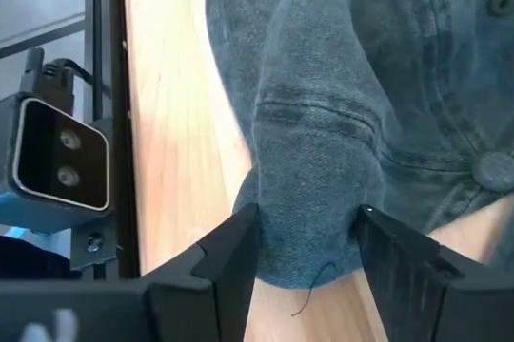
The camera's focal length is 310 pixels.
The left/right gap between the gripper fingers and the top button located at (496,170) measures 3.2 inches to the right.
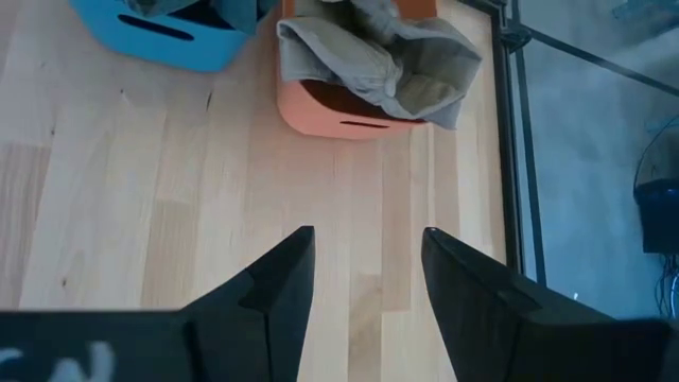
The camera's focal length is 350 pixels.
The left/right gap between the gripper fingers and the orange bin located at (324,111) measures 1.0 inches to the left.
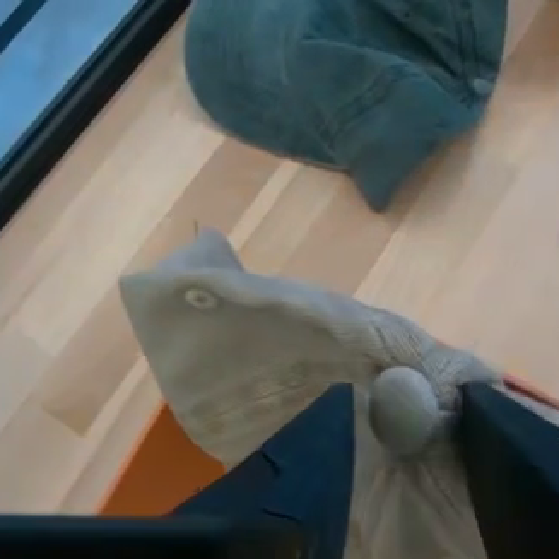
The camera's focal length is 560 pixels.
The left/right gap between the gripper fingers and the hat located at (346,82) measures 0.3 inches to the left.
